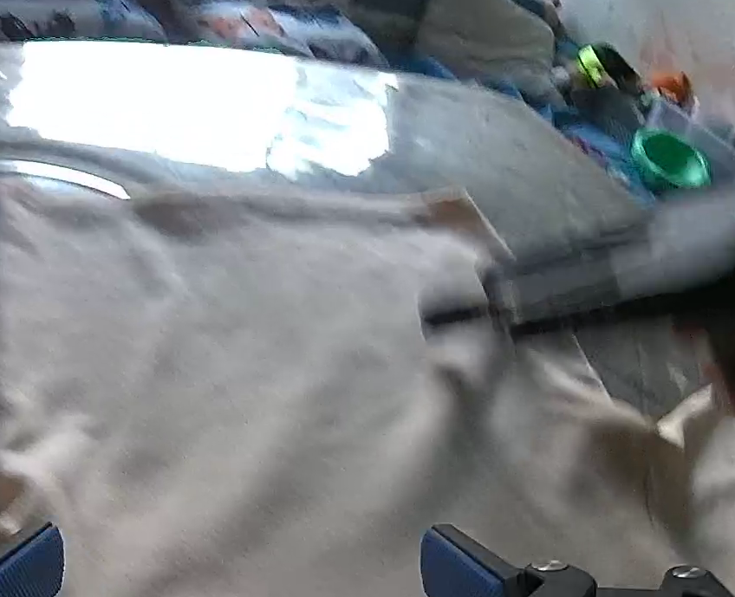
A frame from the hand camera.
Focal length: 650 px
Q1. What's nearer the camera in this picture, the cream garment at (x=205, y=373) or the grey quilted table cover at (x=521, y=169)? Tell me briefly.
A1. The cream garment is closer to the camera.

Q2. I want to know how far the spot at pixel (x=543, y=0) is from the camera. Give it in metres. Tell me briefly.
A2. The camera is 2.413 meters from the spot at pixel (x=543, y=0).

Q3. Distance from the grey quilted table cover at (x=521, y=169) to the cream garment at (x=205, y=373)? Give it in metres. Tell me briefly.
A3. My estimate is 0.383 meters.

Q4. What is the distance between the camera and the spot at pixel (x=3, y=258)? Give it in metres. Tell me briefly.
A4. I'd say 0.243 meters.

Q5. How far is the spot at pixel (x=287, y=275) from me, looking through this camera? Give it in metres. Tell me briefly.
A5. The depth is 0.297 meters.

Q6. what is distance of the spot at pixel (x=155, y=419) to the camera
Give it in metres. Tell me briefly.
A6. I'd estimate 0.209 meters.

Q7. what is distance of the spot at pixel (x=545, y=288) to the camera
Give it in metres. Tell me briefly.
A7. Close to 0.218 meters.

